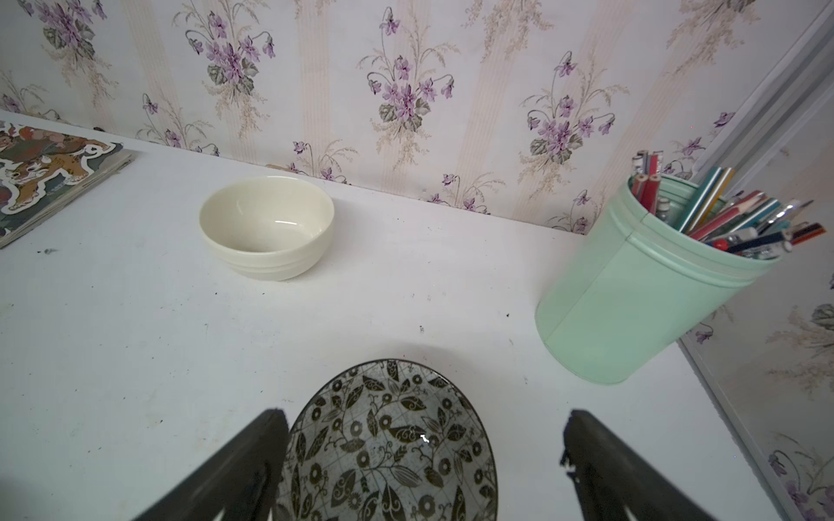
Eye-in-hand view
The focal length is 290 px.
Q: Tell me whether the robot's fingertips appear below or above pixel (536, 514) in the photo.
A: Above.
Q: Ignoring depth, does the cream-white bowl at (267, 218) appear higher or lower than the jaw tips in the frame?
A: Higher.
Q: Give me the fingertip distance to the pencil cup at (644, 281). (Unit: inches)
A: 8
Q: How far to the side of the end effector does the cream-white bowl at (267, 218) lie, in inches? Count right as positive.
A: -7
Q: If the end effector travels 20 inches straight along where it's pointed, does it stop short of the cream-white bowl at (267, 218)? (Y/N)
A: N.
